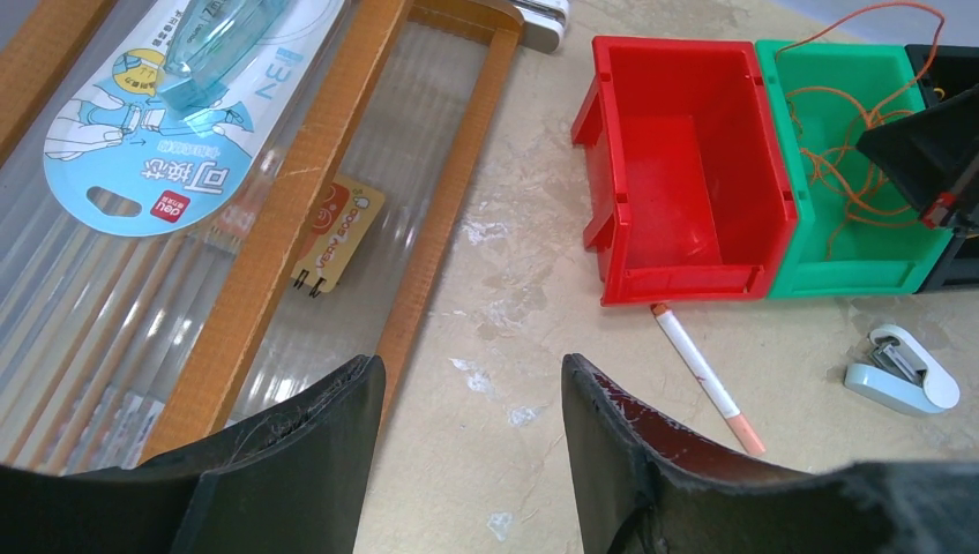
If the end effector travels 13 centimeters straight along where it's pointed, does it stop short of the red plastic bin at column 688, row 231? Reply YES or NO.
=> YES.
If you want to line up with the red plastic bin, is it a left or a right move?
=> Right, I think.
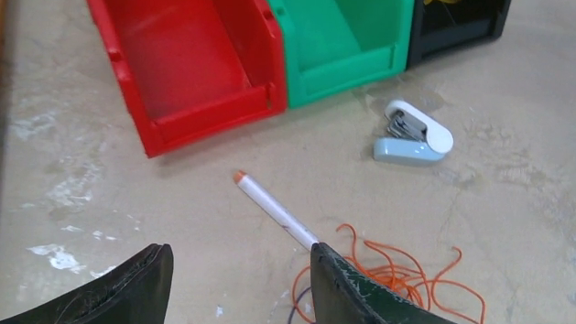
If the end effector travels 20 centimeters straight along where it's pointed, does it stop short of the marker? Reply YES or NO.
=> NO.
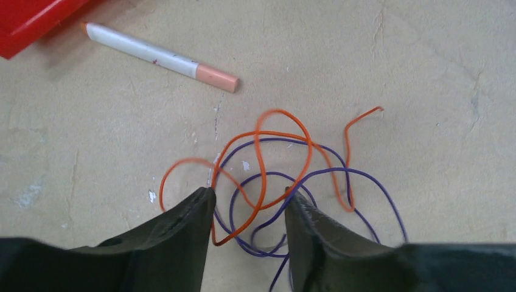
If the end effector travels 5.4 centimeters straight along where it's pointed, does it stop short of the red plastic bin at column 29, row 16? Reply YES or NO.
=> YES.
